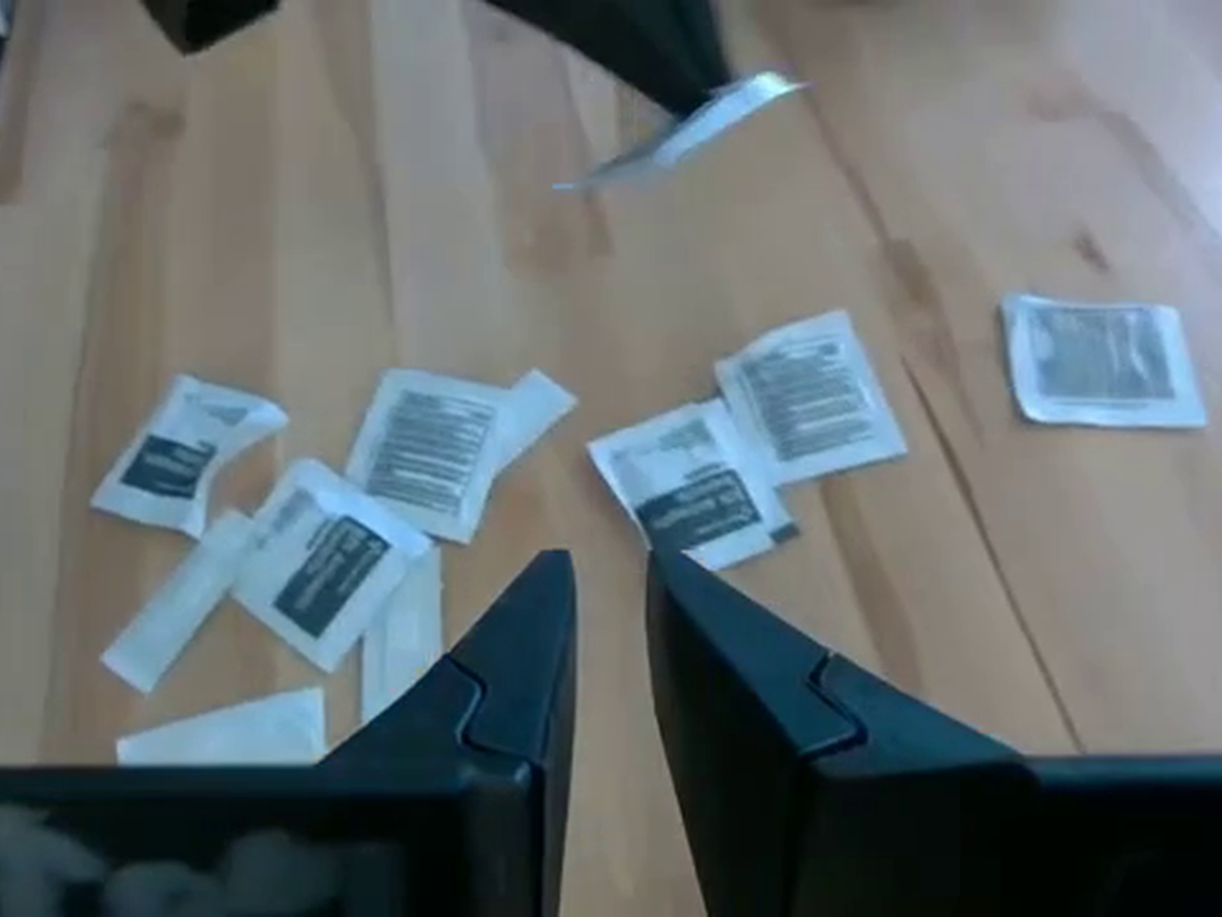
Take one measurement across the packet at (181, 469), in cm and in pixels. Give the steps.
Real size: about 5.6 cm
Edge pixels: (143, 523), (238, 391)
Apparent size = sqrt((238 - 143)^2 + (523 - 391)^2) = 163 px
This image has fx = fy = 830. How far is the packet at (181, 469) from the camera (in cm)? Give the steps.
Depth = focal length * real size / apparent size = 830 * 5.6 / 163 = 28.5 cm
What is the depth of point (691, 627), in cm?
8.5
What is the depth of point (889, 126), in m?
0.343
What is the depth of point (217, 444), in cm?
28.9
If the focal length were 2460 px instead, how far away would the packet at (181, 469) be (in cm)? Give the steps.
Depth = focal length * real size / apparent size = 2460 * 5.6 / 163 = 84.5 cm
